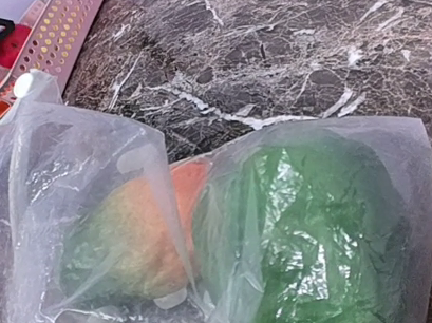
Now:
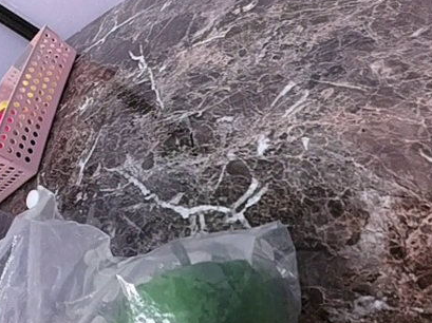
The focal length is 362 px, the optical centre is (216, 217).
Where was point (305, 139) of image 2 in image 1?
[406, 52]
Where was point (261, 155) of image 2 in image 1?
[353, 65]
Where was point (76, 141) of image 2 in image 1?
[109, 66]
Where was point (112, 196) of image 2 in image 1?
[157, 114]
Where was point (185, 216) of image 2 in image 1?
[257, 128]
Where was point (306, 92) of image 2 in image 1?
[401, 9]
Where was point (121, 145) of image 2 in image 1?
[169, 63]
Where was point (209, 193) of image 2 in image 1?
[289, 103]
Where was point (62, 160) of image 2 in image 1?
[91, 86]
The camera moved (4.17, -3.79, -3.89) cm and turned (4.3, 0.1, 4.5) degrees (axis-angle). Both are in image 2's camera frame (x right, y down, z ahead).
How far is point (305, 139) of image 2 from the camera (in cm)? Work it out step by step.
In image 1: (406, 52)
Lens distortion: too large to triangulate
Depth by eye ≈ 20.7 cm
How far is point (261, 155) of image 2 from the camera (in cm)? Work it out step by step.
In image 1: (353, 65)
Lens distortion: too large to triangulate
Depth by eye ≈ 22.5 cm
